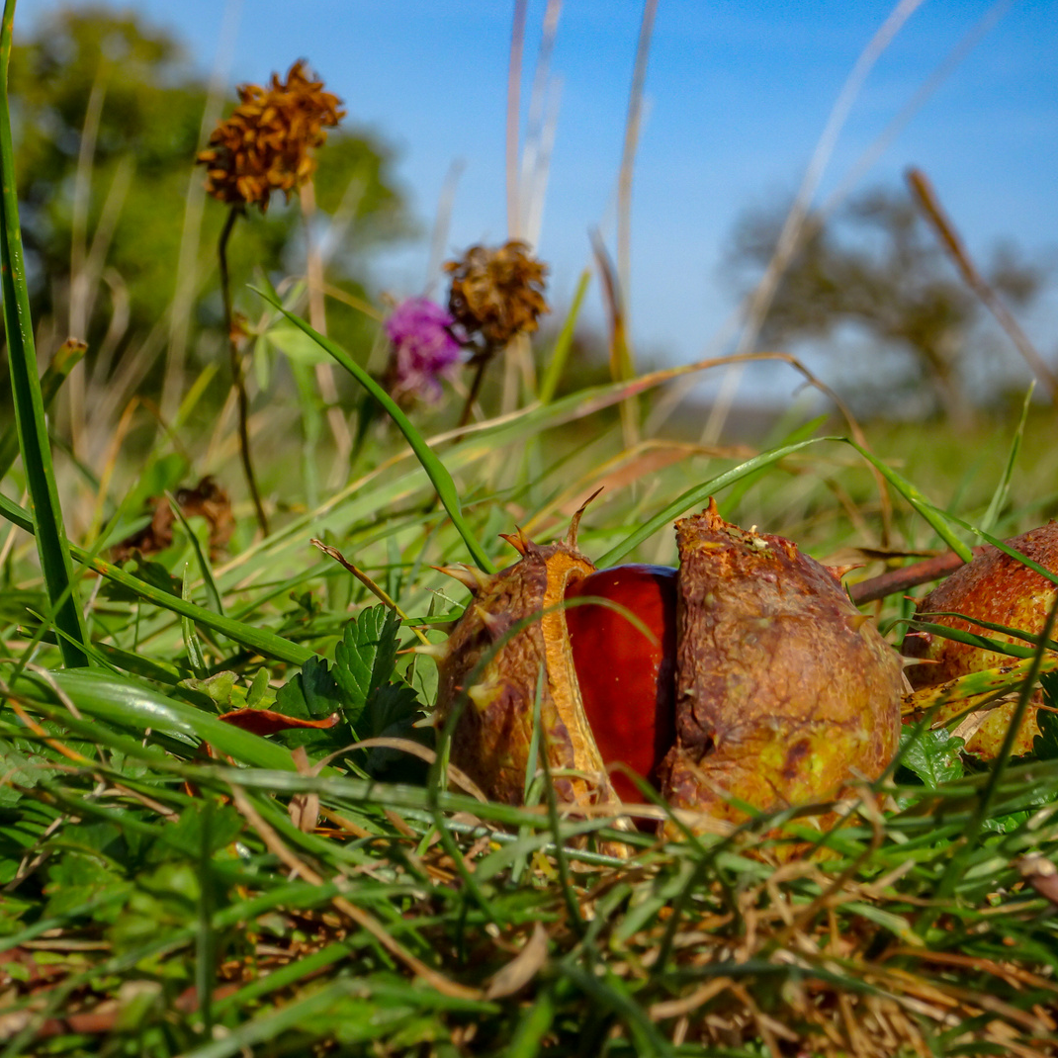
the surface at <689, 761> distance from lens: 16.3 cm
the shiny red-brown conker range from camera: 17.2 cm
line length the shiny red-brown conker at <626, 665> to the split chestnut husk at <670, 676>: 0.6 cm
